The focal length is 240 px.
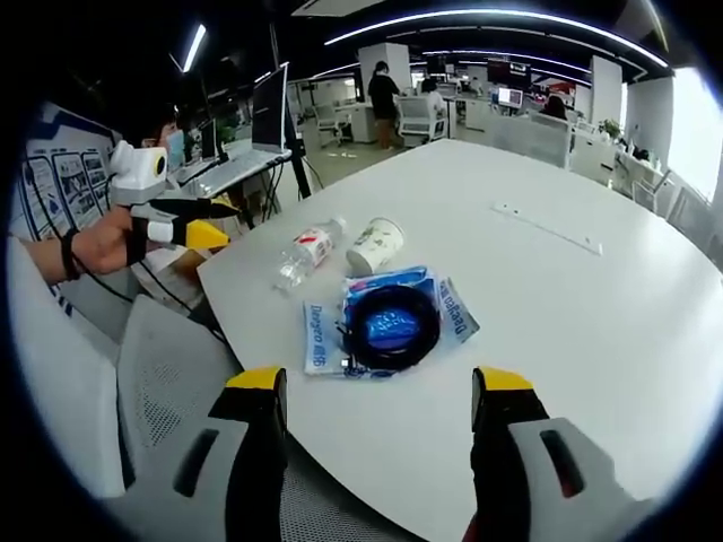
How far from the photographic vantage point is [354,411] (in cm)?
22.2

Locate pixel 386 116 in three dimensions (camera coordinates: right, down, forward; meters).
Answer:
(0.217, -2.214, 3.096)

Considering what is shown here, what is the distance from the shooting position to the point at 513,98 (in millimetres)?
2190

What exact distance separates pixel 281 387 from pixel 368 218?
0.450m

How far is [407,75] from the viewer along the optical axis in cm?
399.0

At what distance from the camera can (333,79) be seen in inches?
171.11

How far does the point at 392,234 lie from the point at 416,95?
3037 millimetres

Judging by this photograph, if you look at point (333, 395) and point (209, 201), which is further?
point (209, 201)

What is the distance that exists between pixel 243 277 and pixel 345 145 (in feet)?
14.059

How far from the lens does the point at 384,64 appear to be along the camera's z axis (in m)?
2.660

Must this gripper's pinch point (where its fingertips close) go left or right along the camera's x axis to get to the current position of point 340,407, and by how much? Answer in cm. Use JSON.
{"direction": "left", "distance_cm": 4.6}

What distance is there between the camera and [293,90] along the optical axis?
13.897ft

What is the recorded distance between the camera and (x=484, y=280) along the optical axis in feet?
1.118

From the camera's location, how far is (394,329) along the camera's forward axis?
282mm

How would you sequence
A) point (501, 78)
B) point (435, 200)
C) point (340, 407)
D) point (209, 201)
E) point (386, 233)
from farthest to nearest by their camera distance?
1. point (501, 78)
2. point (435, 200)
3. point (386, 233)
4. point (209, 201)
5. point (340, 407)

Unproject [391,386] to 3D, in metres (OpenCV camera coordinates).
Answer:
(0.021, 0.137, 0.240)

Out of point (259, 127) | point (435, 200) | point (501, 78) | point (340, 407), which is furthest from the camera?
point (501, 78)

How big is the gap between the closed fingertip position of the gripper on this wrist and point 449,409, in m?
0.147

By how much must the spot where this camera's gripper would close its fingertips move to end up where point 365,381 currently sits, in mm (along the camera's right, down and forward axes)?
(-19, 79, 121)

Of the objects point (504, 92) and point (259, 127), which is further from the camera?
point (504, 92)

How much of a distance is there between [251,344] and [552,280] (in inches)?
19.08

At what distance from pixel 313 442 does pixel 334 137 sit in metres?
4.720

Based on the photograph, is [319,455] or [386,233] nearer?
[319,455]

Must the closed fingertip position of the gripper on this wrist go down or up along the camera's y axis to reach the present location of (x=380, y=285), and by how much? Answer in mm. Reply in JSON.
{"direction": "up", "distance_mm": 26}

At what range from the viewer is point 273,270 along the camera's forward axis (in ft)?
1.374

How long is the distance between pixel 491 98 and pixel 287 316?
6.019 metres

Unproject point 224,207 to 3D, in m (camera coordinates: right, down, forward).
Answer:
(-0.208, -0.079, 0.281)
